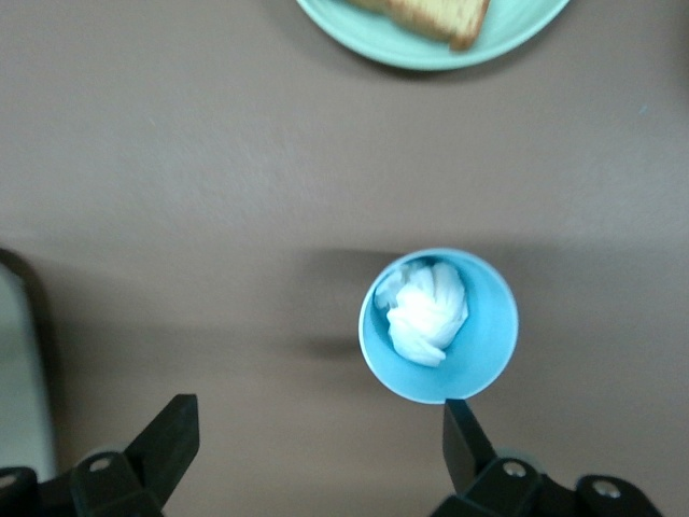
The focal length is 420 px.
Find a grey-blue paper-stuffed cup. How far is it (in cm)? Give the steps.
Pixel: (479, 352)
Edges: (359, 326), (517, 326)
Size in pixels = 517 - 359 = 158 px
Real size: about 8.4 cm
Depth = focal length * real size / size in pixels = 420 * 8.4 / 158 = 22.3 cm
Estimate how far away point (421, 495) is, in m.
0.301
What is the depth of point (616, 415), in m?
0.292
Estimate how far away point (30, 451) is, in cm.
26.3
